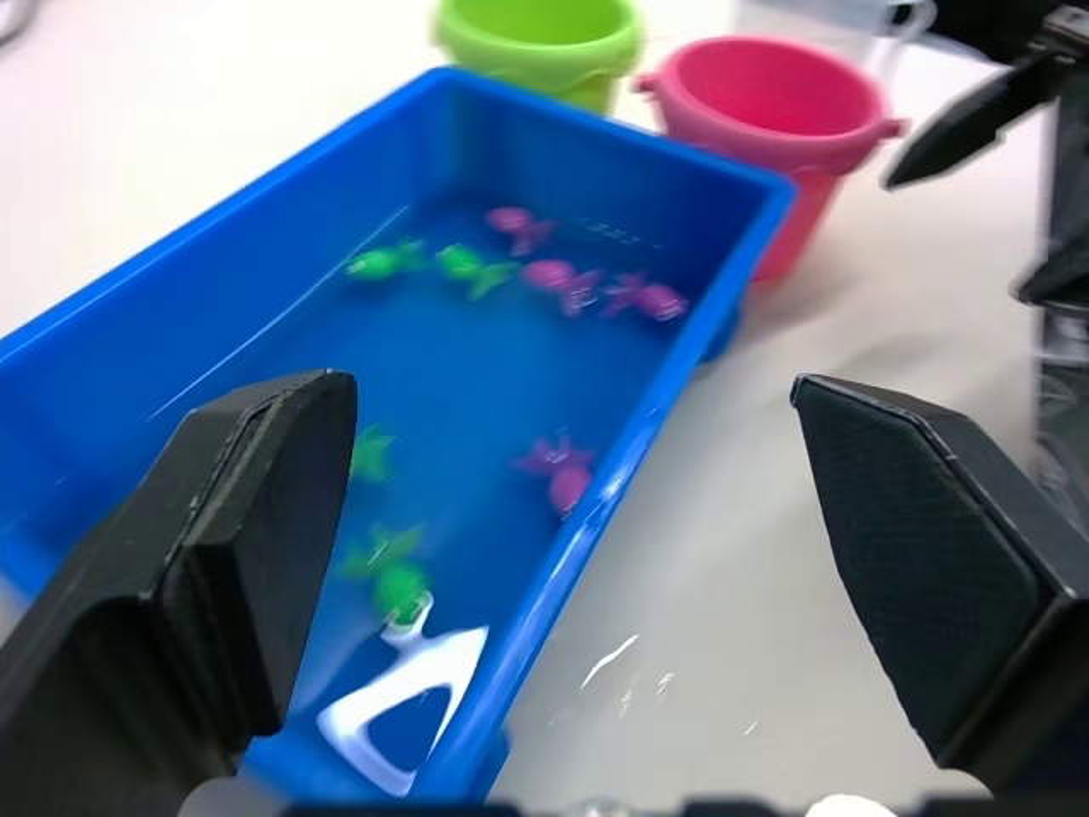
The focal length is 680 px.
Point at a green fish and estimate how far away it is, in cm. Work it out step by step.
Pixel: (463, 264)
Edge pixels: (439, 262), (501, 284)
Span in the image = √((501 - 439)² + (284 - 262)²) = 66 px
Real span ≈ 3.5 cm
Distance from the camera = focal length · real span / span in the image = 680 · 3.5 / 66 = 36.1 cm
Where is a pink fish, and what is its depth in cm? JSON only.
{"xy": [553, 276], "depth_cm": 34.4}
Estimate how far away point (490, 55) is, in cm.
35.6
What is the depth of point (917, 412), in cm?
7.5
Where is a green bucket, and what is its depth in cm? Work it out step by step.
Pixel: (565, 50)
Edge pixels: (453, 57), (637, 57)
Span in the image = 637 - 453 = 184 px
Real span ≈ 9.9 cm
Distance from the camera = focal length · real span / span in the image = 680 · 9.9 / 184 = 36.6 cm
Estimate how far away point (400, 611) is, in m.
0.232
